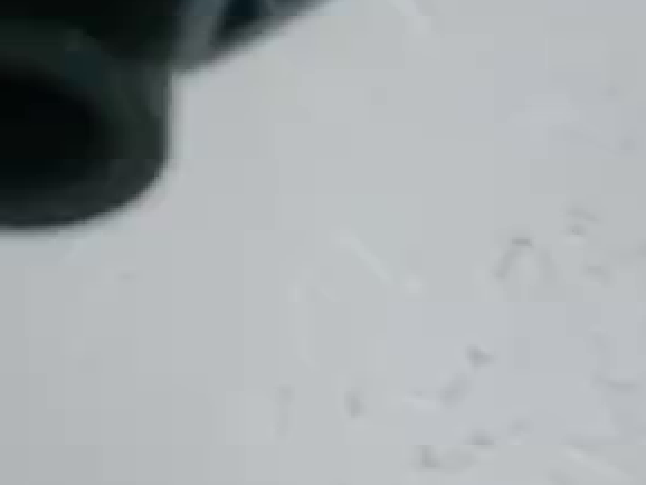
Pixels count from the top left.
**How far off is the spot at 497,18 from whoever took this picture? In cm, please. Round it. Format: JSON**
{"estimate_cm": 28}

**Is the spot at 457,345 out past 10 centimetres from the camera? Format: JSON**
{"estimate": true}

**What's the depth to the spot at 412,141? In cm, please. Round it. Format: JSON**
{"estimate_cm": 28}

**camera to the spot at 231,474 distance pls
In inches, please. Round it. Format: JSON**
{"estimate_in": 10}

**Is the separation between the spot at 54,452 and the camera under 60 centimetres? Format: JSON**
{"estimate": true}

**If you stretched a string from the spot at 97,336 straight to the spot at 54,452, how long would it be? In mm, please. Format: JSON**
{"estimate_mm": 32}

